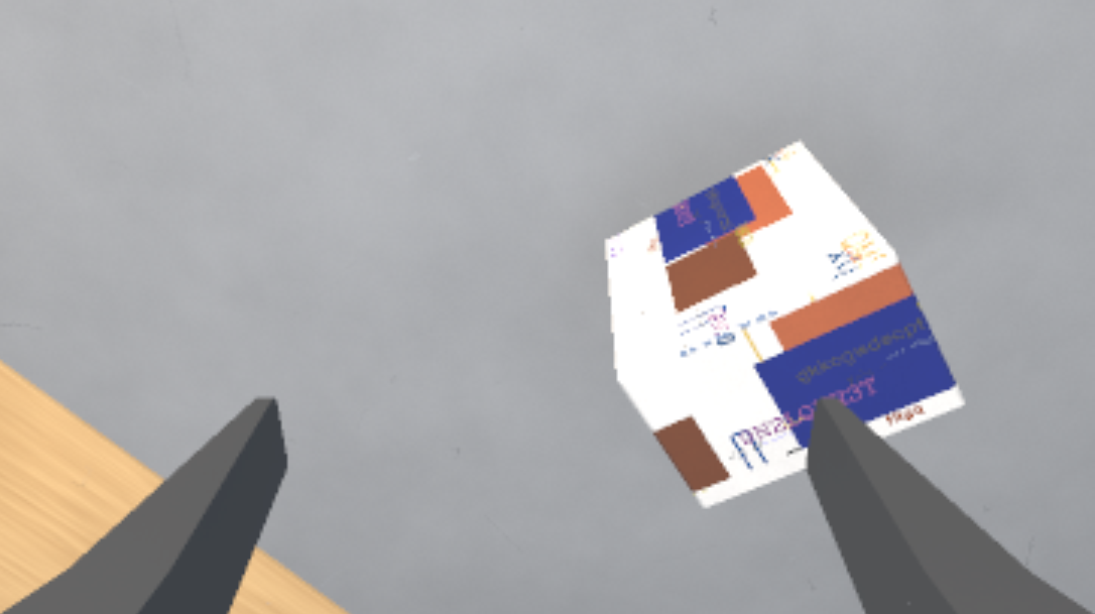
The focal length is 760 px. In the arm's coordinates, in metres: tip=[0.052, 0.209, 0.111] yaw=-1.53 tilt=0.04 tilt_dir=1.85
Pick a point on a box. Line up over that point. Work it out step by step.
Box: pixel (766, 325)
Spot straight below the gripper: (557, 221)
Offset right in the image ~ 0.044 m
Offset up in the image ~ 0.009 m (as if seen from straight overhead; perspective puts the point's pixel below the landing spot)
Image right, in the arm's axes = (cos(yaw), sin(yaw)) = (cos(-1.53), sin(-1.53)) = (0.041, -0.999)
Image up, in the arm's axes = (-sin(yaw), cos(yaw)) = (0.999, 0.041)
Move = offset right * image right + offset up * image up = 0.044 * (0.041, -0.999) + 0.009 * (0.999, 0.041) = (0.011, -0.044) m
Goal = tip + move = (0.052, 0.209) + (0.011, -0.044) = (0.063, 0.165) m
Distance to move = sqrt(0.011**2 + (-0.044)**2) = 0.045 m
Lined up before the move (within 0.02 m)? 0.045 >= 0.02, so no
